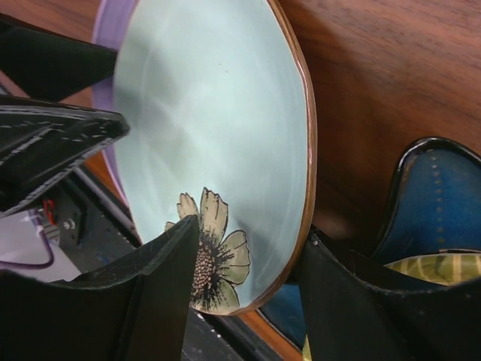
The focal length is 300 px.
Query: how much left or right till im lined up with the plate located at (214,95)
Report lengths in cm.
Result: left by 1.6cm
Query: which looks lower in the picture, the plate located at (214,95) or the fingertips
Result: the fingertips
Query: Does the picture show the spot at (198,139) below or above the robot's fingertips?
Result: above
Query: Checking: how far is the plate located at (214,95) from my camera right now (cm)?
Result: 16.3cm
